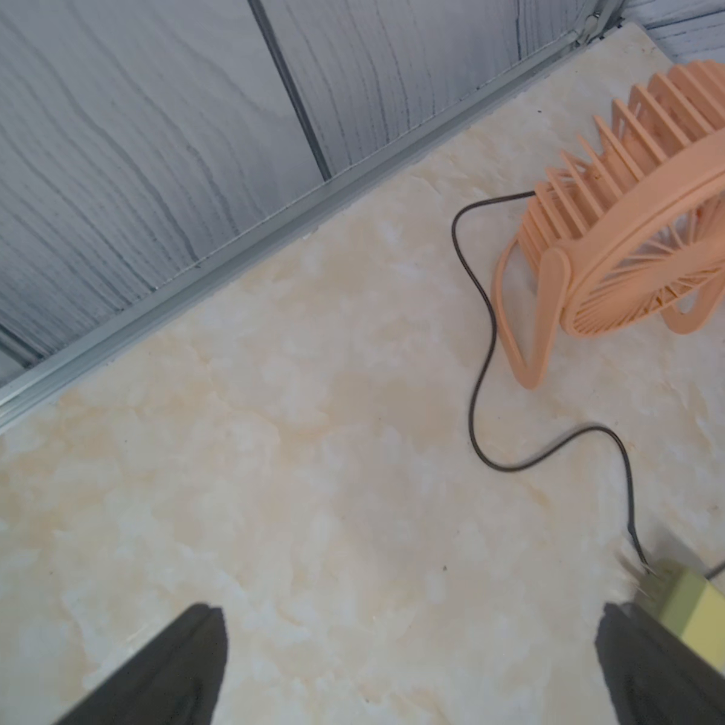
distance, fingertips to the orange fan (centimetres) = 17.2
